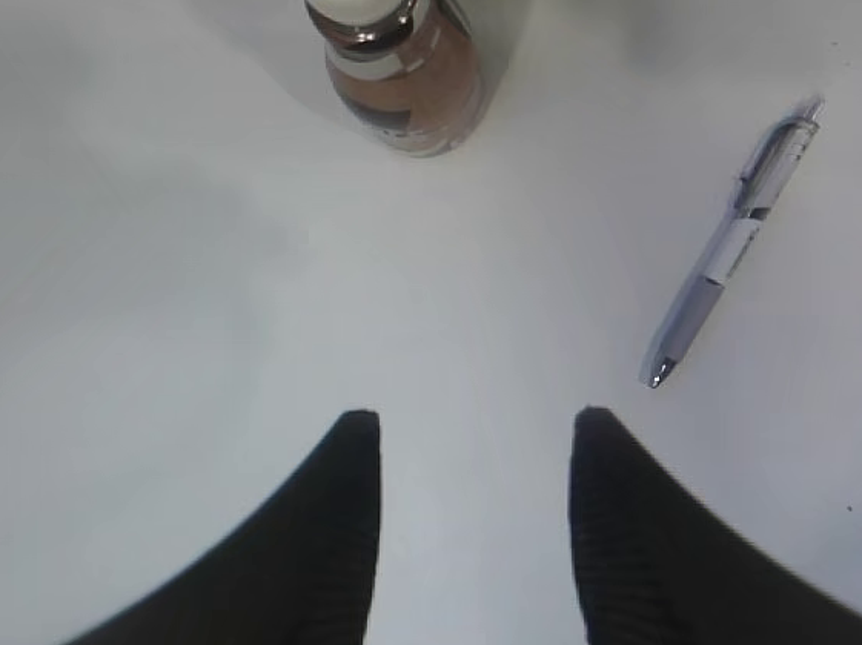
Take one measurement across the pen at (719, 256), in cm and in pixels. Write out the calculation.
Physical size ≈ 14.4 cm
Opposite edges: (651, 373), (812, 98)
Size in the image = √((812 - 651)² + (373 - 98)²) = 319 px
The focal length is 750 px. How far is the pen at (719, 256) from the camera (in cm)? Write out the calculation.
Depth = focal length · physical size / size in the image = 750 · 14.4 / 319 = 33.9 cm
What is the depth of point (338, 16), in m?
0.211
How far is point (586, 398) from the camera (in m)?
0.354
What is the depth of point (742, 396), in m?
0.347
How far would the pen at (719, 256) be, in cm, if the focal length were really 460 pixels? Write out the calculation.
Depth = focal length · physical size / size in the image = 460 · 14.4 / 319 = 20.8 cm
